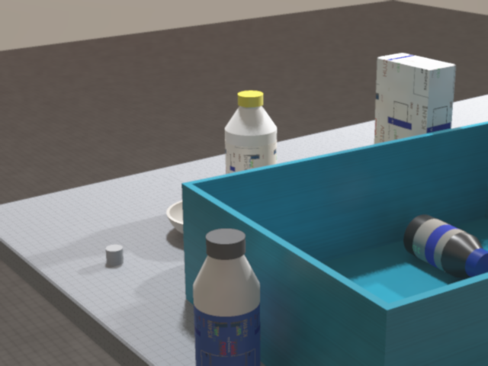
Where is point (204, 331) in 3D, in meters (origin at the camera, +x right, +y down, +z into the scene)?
(-0.030, 0.113, 0.695)

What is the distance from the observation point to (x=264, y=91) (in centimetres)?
431.4

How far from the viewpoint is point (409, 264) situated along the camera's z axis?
95.1 centimetres

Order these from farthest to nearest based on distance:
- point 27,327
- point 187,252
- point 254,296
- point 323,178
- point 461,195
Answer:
1. point 27,327
2. point 461,195
3. point 323,178
4. point 187,252
5. point 254,296

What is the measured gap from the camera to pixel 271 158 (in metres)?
1.093

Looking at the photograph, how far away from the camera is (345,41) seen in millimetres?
5480

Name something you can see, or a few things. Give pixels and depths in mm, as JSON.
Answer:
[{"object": "cap", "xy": [114, 255], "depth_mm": 959}]

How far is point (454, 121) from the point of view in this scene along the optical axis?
147.6 centimetres

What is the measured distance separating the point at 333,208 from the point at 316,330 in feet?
0.899

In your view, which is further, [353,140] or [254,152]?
[353,140]

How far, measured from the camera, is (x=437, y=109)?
100.8 centimetres

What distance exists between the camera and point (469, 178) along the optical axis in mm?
1039

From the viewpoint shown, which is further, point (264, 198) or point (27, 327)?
point (27, 327)

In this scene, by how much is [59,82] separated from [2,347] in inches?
104.28

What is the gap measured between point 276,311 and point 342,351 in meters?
0.090

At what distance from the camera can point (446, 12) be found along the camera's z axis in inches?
254.49

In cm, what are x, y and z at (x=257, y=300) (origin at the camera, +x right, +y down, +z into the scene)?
(1.0, 9.0, 69.7)

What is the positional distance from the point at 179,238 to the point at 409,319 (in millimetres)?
453
